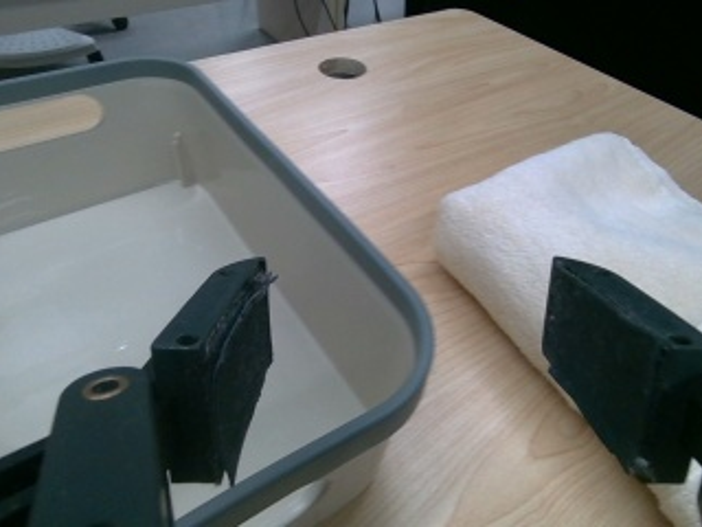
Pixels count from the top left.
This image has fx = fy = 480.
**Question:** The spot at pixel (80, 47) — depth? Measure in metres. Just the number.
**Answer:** 1.614

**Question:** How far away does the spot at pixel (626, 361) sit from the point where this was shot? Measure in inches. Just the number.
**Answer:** 2.9

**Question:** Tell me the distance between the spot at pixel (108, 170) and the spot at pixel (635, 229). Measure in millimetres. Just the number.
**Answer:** 317

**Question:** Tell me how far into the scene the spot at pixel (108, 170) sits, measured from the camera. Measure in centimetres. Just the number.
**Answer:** 30.9

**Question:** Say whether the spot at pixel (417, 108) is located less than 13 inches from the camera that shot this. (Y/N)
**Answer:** N.

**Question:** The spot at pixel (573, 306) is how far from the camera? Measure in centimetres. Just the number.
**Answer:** 8.7

